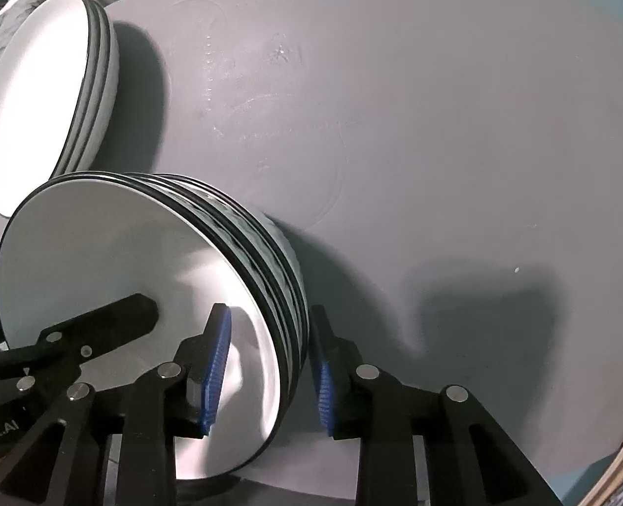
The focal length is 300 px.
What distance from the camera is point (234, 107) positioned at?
0.463 ft

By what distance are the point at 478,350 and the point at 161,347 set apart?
0.560 feet

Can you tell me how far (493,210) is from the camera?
0.430ft

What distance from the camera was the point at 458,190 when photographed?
13.3 cm

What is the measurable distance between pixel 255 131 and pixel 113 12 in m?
0.165

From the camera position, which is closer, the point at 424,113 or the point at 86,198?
the point at 86,198

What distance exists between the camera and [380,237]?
0.143 metres

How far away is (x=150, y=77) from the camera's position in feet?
0.468

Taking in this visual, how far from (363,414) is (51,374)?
9.7 cm

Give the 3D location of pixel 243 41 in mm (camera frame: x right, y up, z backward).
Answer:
(-33, 115, -133)

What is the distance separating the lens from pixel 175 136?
148 mm

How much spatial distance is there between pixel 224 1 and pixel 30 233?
0.531 feet

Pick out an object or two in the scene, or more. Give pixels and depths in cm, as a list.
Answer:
- grey table [427, 116]: 12.9 cm

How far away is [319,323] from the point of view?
106 millimetres

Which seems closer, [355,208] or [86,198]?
[86,198]

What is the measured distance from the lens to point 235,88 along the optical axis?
0.456ft

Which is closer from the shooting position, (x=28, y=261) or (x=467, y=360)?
(x=28, y=261)

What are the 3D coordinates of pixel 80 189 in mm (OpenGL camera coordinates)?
(-71, 19, -72)
